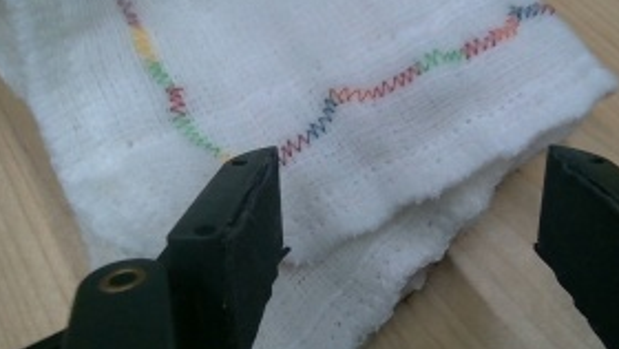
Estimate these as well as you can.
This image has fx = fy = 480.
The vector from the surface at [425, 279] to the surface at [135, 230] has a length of 2.8 inches.
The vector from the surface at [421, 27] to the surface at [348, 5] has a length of 0.8 inches.
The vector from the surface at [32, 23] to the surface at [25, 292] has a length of 2.6 inches.
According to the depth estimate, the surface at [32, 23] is 4.3 inches from the camera.
